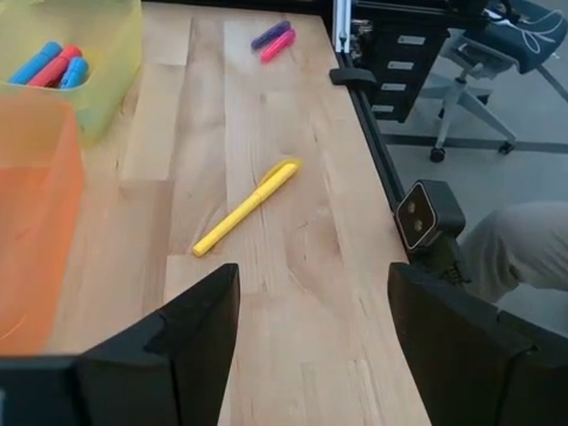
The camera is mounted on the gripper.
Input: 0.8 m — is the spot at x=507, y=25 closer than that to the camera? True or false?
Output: False
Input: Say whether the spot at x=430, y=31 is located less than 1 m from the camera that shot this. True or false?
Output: True
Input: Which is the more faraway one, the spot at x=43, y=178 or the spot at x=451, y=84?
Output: spot at x=451, y=84
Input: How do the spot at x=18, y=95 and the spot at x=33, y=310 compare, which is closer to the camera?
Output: spot at x=33, y=310
